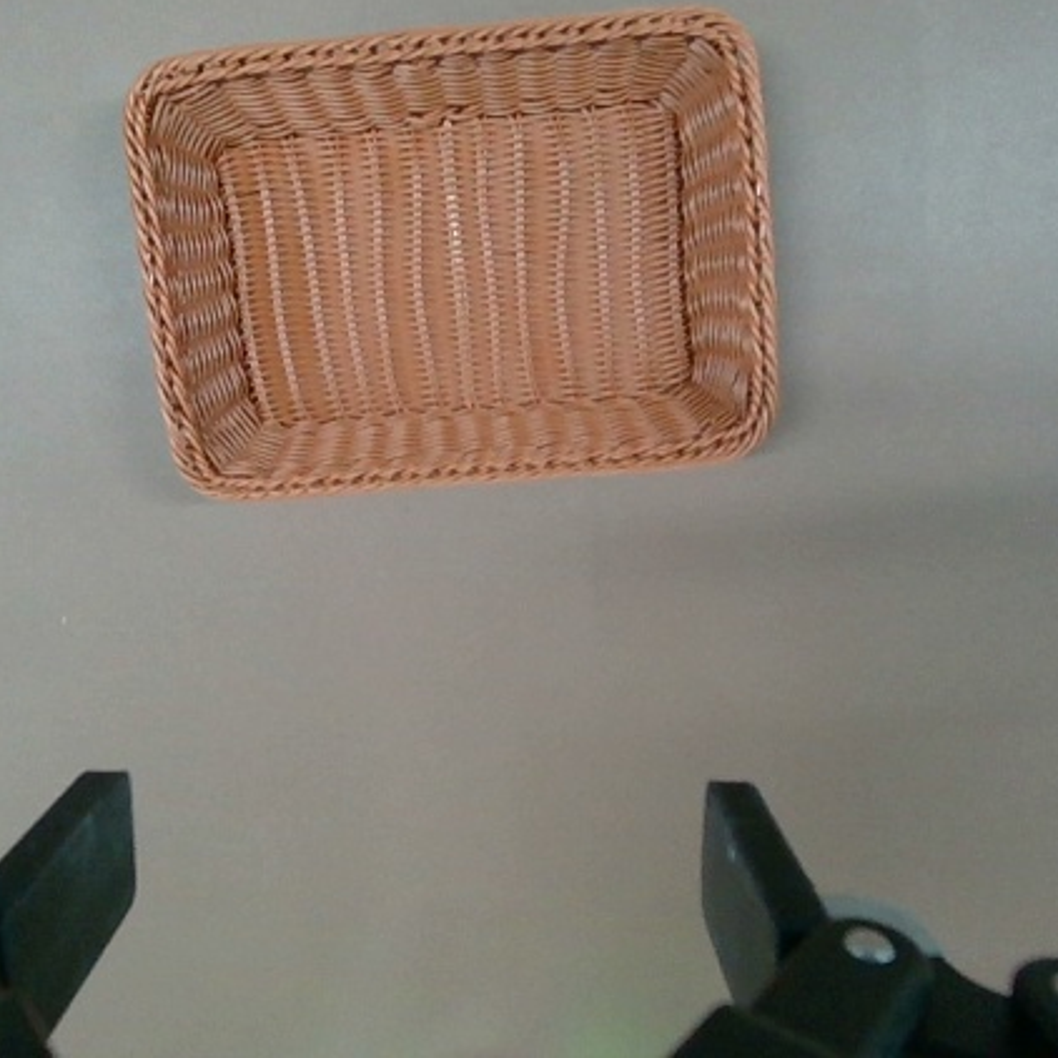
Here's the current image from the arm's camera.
The width across the brown wicker basket at x=442, y=254 works out to 24.1 cm.
